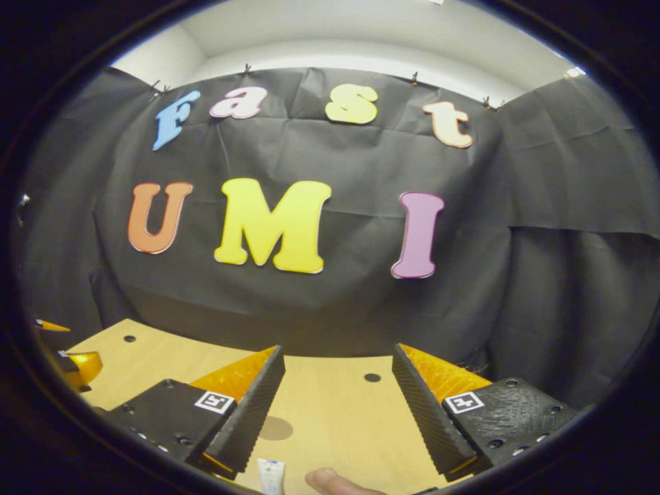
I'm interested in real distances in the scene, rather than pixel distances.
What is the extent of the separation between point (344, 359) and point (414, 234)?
0.537 metres

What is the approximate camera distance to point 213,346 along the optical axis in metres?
0.617

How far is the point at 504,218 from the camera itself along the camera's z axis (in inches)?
26.57

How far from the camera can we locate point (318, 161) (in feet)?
2.239

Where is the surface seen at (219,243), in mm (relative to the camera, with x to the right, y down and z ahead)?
(-367, -19, 668)

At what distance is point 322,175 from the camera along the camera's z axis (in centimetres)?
68.2

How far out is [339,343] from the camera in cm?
68.5

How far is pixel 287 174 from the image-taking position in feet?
2.223

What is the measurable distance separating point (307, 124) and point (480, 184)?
704 millimetres

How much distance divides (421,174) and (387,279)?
1.403 ft

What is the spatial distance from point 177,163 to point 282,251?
593mm

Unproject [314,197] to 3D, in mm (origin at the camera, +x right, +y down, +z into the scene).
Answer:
(-50, -178, 678)

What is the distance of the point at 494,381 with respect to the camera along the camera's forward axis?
1.746 feet

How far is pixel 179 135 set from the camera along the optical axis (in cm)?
64.0

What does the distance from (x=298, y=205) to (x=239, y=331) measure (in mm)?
515

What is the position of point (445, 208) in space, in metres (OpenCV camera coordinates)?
(0.395, -0.155, 0.677)

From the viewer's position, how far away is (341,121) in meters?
0.681

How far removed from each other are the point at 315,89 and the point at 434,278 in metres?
0.944
